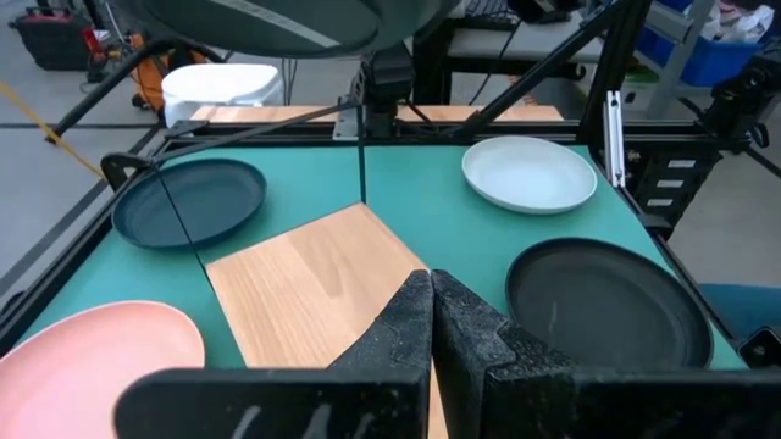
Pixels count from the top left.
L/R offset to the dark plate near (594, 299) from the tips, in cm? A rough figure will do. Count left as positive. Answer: -21
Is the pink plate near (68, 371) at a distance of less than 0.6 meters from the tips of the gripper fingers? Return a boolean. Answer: True
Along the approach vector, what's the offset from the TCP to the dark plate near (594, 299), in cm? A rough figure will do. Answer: 28
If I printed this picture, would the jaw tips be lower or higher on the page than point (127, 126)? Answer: Lower
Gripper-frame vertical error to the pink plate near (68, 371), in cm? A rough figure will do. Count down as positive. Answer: 20
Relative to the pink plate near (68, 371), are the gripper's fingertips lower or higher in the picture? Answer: Higher
